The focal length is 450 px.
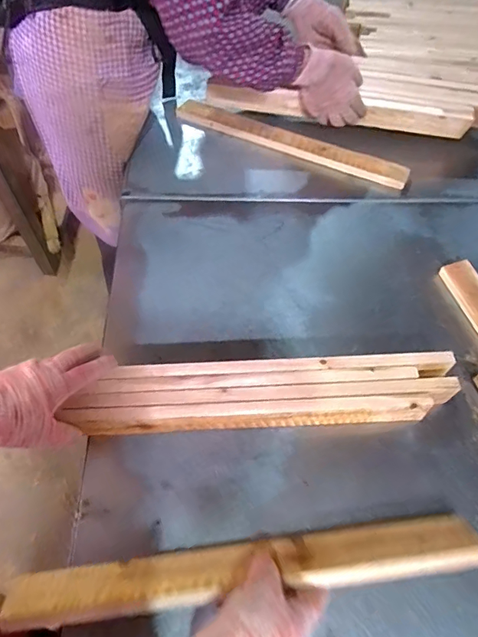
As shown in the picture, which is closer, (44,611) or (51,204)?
(44,611)

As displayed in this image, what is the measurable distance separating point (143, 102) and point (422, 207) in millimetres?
552

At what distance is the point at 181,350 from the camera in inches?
25.62

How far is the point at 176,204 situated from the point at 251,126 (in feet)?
0.833

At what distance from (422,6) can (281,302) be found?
0.957 m

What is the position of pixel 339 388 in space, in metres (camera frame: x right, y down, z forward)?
(0.128, 0.089, 0.566)

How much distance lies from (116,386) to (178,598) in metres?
0.241

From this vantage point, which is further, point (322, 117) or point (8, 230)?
point (8, 230)

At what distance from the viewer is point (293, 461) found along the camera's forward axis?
573mm

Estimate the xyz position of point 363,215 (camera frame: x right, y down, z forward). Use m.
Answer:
(0.223, -0.184, 0.798)

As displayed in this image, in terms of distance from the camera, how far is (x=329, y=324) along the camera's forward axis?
681 millimetres

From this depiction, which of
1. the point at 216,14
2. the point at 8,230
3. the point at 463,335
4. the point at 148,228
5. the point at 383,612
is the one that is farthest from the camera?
the point at 8,230

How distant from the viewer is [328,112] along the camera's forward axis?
2.666 feet

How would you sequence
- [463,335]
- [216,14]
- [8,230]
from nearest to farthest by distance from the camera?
1. [216,14]
2. [463,335]
3. [8,230]

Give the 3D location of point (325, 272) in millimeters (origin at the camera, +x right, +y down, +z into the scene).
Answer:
(142, -76, 728)

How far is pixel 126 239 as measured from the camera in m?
0.752

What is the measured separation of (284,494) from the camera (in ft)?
1.813

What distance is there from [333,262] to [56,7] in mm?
576

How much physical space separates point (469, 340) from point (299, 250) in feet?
0.970

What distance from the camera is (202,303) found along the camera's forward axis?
692 mm

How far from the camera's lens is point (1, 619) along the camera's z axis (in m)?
0.429

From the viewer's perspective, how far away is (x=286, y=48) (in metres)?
0.687

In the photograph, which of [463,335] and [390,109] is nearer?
[463,335]
